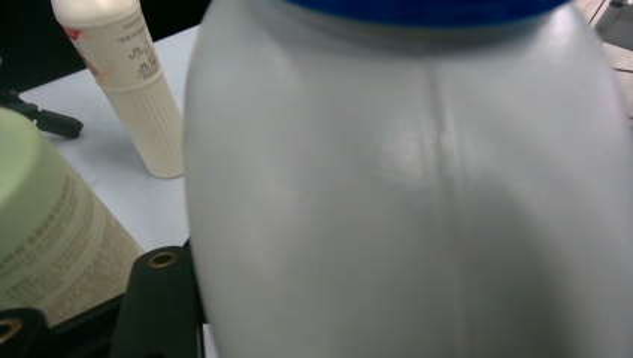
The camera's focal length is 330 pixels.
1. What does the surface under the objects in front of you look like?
It's a plain, pale surface, white or light grey.
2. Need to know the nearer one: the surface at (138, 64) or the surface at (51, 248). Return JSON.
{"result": "surface at (51, 248)"}
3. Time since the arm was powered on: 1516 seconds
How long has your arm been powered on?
My arm has been powered on for 1516 seconds.
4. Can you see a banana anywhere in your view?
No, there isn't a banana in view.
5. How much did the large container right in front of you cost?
I can't tell its price.
